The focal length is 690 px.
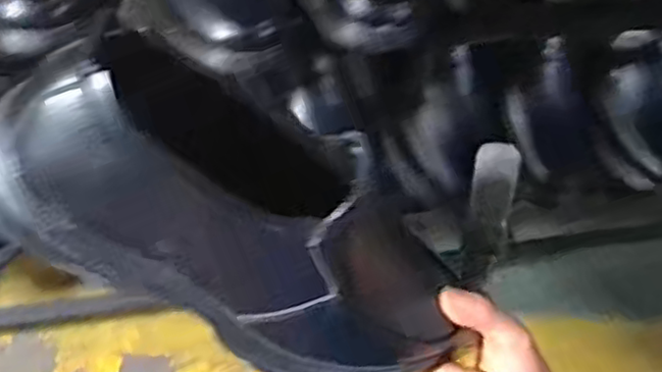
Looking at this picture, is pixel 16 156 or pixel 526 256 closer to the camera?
pixel 16 156

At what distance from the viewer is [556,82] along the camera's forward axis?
0.76 metres

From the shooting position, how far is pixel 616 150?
2.541ft

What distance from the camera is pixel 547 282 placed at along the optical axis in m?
1.21

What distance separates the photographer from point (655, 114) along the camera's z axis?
789mm

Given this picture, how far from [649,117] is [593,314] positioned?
559 millimetres

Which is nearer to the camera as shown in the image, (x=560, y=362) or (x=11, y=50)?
(x=11, y=50)

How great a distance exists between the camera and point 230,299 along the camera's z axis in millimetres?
323

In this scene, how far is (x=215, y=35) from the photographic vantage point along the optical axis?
44.6 cm

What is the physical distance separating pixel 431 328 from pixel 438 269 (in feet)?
0.12

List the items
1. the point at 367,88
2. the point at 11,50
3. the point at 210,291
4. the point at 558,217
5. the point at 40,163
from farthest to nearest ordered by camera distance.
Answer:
1. the point at 558,217
2. the point at 367,88
3. the point at 11,50
4. the point at 210,291
5. the point at 40,163

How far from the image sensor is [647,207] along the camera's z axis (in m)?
1.13

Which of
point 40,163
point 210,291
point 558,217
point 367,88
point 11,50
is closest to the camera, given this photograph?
point 40,163

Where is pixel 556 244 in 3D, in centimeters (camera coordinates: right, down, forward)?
(36.6, 9.6, 118.6)

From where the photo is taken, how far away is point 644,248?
3.893ft

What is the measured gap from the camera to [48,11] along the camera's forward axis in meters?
0.44

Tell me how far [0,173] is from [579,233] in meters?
1.05

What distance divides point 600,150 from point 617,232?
0.44 meters

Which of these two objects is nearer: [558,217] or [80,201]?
[80,201]

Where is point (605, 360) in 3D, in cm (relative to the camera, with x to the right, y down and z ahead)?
(47.9, 30.8, 128.0)

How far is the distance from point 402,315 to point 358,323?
0.104ft

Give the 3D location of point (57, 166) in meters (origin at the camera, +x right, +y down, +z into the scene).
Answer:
(-0.109, -0.008, 0.267)

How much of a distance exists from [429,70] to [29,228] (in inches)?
20.23
